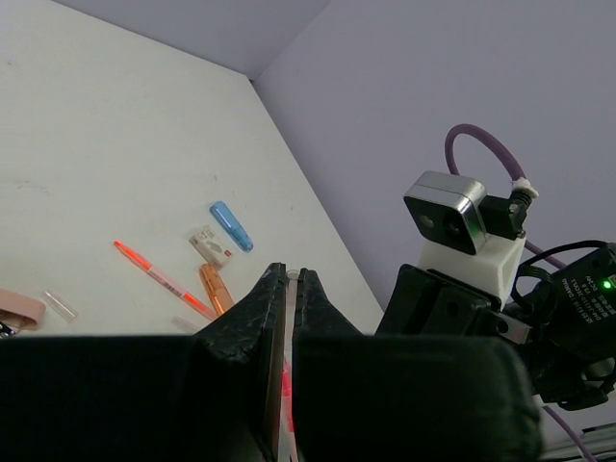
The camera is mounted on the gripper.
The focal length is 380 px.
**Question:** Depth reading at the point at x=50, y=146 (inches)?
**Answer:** 15.8 inches

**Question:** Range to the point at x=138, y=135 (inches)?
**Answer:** 20.3 inches

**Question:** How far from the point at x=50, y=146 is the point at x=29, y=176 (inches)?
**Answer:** 2.0 inches

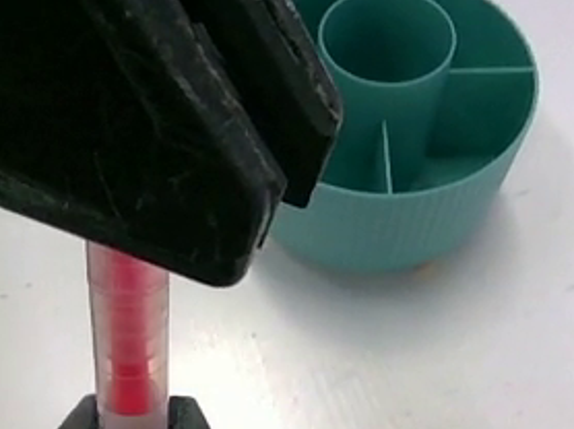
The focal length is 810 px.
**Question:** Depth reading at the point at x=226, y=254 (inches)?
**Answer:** 3.2 inches

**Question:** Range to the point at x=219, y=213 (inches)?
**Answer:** 3.1 inches

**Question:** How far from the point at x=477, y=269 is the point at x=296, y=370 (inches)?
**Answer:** 4.6 inches

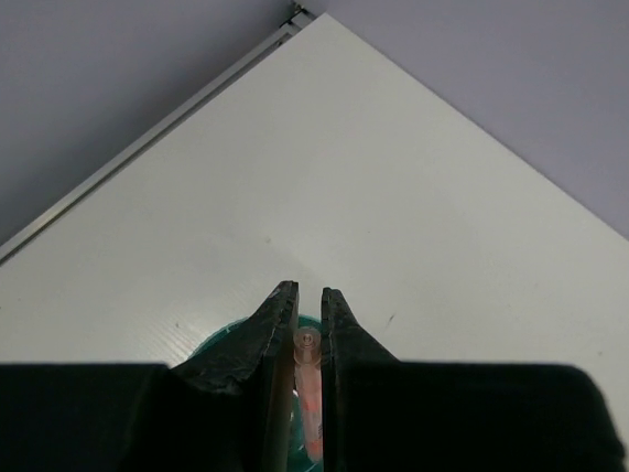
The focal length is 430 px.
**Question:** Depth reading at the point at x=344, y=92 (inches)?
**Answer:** 20.5 inches

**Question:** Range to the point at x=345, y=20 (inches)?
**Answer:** 22.2 inches

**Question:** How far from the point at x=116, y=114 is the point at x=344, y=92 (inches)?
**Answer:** 10.0 inches

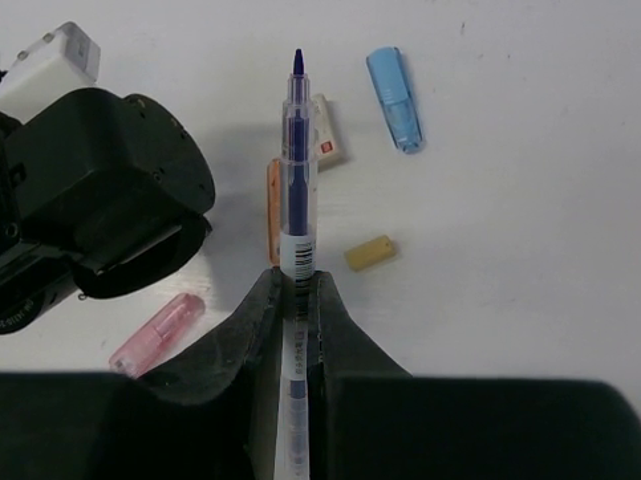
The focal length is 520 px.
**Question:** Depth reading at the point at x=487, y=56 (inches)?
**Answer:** 14.9 inches

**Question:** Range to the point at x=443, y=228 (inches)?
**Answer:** 14.3 inches

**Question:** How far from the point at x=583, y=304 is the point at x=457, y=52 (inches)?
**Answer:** 7.9 inches

